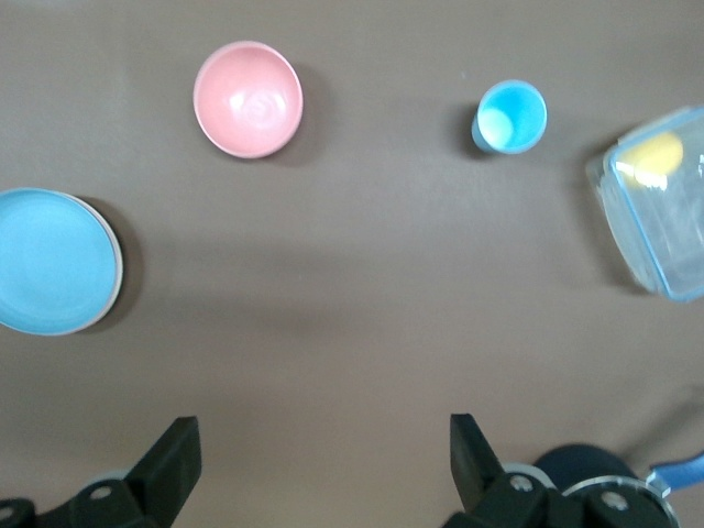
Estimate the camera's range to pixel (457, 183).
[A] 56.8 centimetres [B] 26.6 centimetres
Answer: [A] 56.8 centimetres
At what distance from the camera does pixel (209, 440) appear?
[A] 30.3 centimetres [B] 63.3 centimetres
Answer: [B] 63.3 centimetres
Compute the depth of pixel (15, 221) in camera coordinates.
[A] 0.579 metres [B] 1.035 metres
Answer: [A] 0.579 metres
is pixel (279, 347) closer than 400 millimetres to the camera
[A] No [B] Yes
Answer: [A] No
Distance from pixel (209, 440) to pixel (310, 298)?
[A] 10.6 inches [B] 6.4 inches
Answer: [A] 10.6 inches
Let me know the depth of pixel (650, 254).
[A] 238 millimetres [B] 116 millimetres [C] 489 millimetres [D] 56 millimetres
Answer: [C] 489 millimetres
